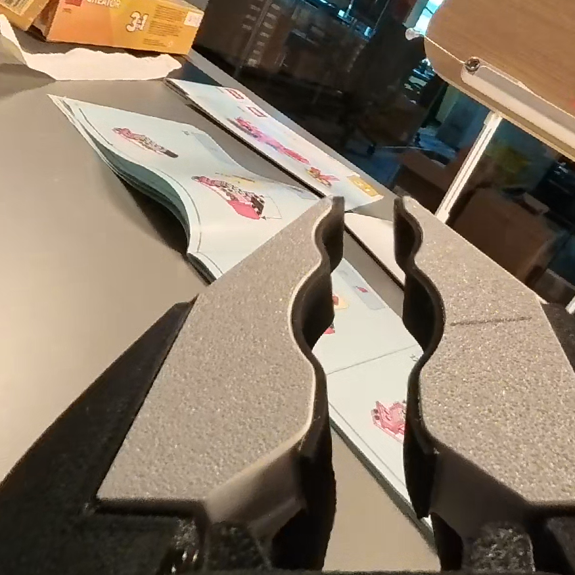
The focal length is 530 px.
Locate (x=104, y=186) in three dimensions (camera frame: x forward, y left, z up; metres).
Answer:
(0.328, 0.104, 0.061)

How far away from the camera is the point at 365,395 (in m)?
0.267

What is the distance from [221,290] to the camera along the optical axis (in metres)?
0.102

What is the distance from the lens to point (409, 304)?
106mm

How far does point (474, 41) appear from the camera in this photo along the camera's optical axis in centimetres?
41.3

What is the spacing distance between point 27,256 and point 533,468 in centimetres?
23.2

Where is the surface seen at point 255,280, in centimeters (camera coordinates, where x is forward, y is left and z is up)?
(10.4, 0.5, 0.2)

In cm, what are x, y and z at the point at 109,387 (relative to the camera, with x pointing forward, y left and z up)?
(8.6, 2.6, -1.4)

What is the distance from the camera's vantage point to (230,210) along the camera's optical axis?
1.061 feet

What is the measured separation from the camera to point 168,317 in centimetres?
9.9

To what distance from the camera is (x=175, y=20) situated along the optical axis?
0.632 metres

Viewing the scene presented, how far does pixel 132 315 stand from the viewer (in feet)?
0.802

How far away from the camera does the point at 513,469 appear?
0.215 feet

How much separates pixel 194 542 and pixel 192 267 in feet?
0.774
